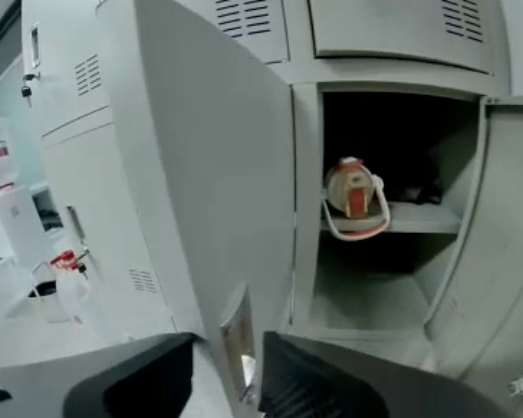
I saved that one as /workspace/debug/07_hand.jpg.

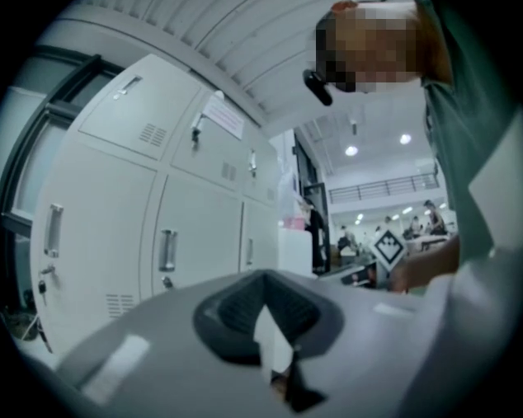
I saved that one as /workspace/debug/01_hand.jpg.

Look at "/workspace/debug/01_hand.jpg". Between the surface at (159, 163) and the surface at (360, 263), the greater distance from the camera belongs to the surface at (159, 163).
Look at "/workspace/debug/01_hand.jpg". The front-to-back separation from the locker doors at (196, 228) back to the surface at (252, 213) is 20.6 centimetres.
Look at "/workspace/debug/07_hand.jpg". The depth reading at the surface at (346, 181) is 33.9 centimetres.
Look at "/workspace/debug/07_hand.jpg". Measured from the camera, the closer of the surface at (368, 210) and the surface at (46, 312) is the surface at (368, 210).
